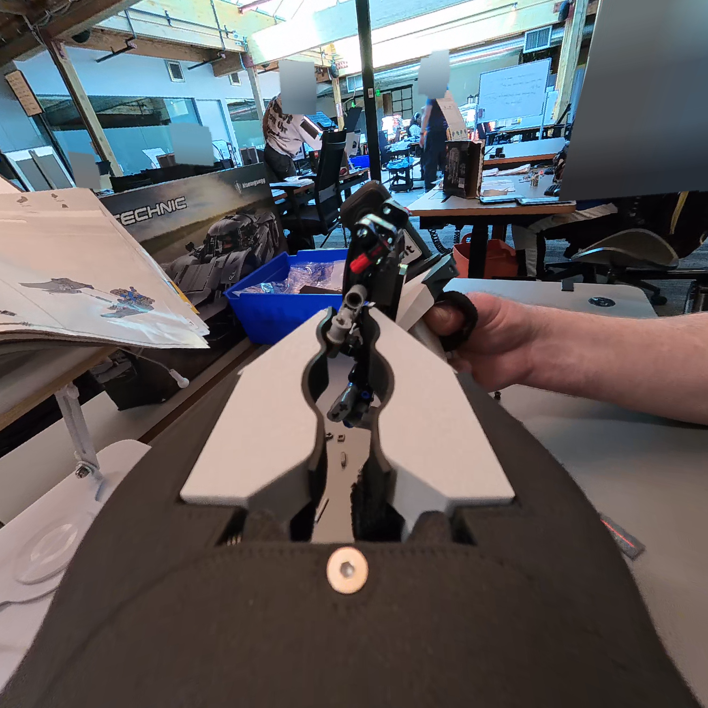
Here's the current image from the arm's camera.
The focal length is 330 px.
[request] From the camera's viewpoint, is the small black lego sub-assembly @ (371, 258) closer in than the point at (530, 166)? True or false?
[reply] True
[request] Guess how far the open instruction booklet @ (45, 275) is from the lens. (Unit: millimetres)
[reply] Looks like 277 mm.
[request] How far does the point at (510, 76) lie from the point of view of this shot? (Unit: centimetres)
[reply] The point at (510, 76) sits about 436.9 cm away.
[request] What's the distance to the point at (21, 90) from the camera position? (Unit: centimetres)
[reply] Looks like 292.8 cm.
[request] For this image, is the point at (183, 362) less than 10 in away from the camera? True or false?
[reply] False
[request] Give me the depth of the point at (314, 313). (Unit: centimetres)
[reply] Estimated at 48.7 cm.
